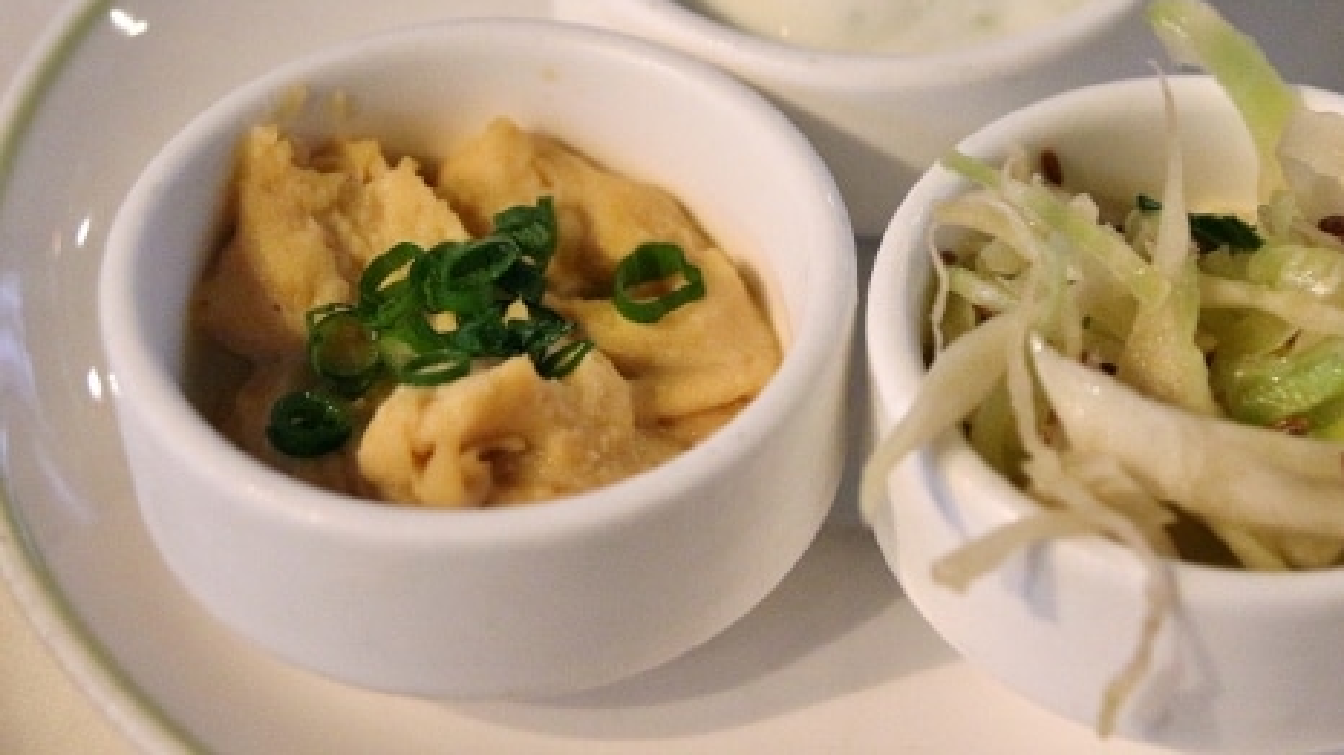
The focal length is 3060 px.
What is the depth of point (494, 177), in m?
0.33
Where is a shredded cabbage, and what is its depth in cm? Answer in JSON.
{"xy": [1258, 344], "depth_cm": 29.7}
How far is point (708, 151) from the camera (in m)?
0.33
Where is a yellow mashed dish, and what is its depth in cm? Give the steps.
Pixel: (491, 396)
Opposite edges: (197, 292), (780, 355)
Size in the image = sqrt((780 - 197)^2 + (355 - 292)^2) = 586 px
Real size: about 6.0 cm
Distance from the camera = focal length * real size / size in the image = 3060 * 6.0 / 586 = 31.3 cm
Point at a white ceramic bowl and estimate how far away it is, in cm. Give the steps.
Pixel: (540, 551)
Opposite edges: (160, 546), (846, 223)
Size in the image = sqrt((846 - 160)^2 + (546 - 223)^2) = 758 px
Real size: about 7.3 cm
Distance from the camera = focal length * real size / size in the image = 3060 * 7.3 / 758 = 29.5 cm
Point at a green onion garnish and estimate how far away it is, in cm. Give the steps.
Pixel: (457, 318)
Opposite edges: (272, 410), (670, 243)
Size in the image = sqrt((670 - 272)^2 + (410 - 243)^2) = 432 px
Real size: about 4.3 cm
Distance from the camera = focal length * real size / size in the image = 3060 * 4.3 / 432 = 30.5 cm
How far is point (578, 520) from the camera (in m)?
0.28
